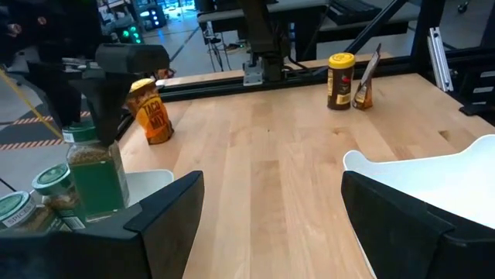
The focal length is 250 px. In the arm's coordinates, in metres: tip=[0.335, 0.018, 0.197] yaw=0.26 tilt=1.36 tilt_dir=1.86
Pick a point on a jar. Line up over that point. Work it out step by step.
Jar: pixel (97, 166)
Going straight down, the gripper lands: below the image
Offset right in the image ≈ -0.175 m
Offset up in the image ≈ 0.118 m
Image right, in the arm's axes = (cos(yaw), sin(yaw)) = (cos(0.26), sin(0.26)) = (0.966, 0.257)
Image up, in the arm's axes = (-sin(yaw), cos(yaw)) = (-0.257, 0.966)
Move = offset right × image right + offset up × image up = -0.175 × (0.966, 0.257) + 0.118 × (-0.257, 0.966) = (-0.199, 0.069) m
Goal = tip + move = (0.335, 0.018) + (-0.199, 0.069) = (0.136, 0.087) m
Length of the move = √((-0.199)² + 0.069²) = 0.211 m
Already lined up (within 0.02 m)? 0.211 ≥ 0.02, so no
